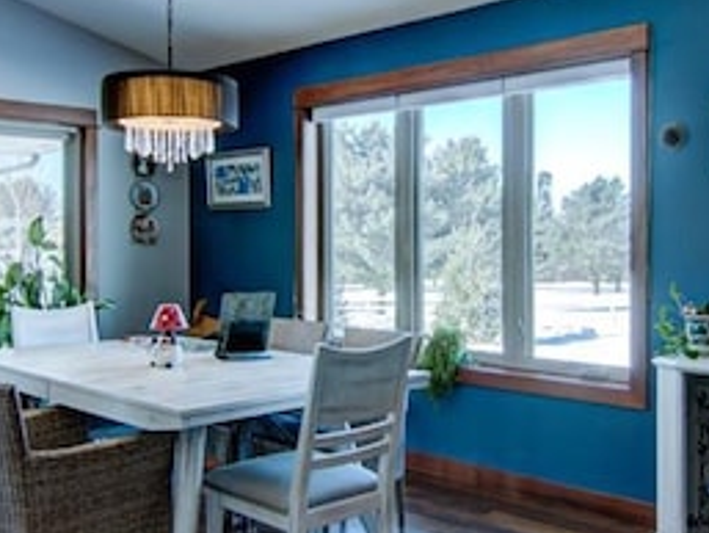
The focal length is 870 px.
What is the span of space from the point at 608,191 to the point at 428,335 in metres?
1.27

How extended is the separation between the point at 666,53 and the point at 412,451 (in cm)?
248

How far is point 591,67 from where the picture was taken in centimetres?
408

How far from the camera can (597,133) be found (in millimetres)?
4153

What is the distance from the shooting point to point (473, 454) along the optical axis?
459 centimetres

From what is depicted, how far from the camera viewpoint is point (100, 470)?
273 centimetres

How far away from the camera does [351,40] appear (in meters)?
5.29

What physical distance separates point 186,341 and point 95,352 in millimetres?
565

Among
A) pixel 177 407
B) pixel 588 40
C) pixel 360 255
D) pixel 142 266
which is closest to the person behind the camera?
pixel 177 407

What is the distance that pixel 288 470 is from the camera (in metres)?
2.99

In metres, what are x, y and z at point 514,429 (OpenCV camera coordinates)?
(0.81, 0.82, 4.39)

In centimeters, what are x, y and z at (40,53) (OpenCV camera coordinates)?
(-204, -138, 576)

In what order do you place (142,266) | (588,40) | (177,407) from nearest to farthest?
(177,407) → (588,40) → (142,266)

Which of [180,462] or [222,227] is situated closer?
[180,462]

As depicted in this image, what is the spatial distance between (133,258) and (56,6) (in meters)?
1.74

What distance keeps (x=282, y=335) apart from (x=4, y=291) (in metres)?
2.31

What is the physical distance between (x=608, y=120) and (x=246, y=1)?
2195 mm

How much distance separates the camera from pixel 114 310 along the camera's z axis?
6.19 metres

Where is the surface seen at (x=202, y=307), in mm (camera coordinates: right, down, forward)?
(-1054, 289, 6166)

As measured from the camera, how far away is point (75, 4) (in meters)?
5.54

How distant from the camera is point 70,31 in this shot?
5.91m

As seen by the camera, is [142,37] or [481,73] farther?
[142,37]

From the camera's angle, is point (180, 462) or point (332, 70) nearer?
point (180, 462)
